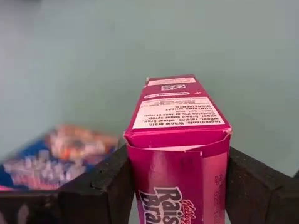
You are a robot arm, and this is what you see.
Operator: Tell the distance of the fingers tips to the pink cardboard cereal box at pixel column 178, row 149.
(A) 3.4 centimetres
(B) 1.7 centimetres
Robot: A
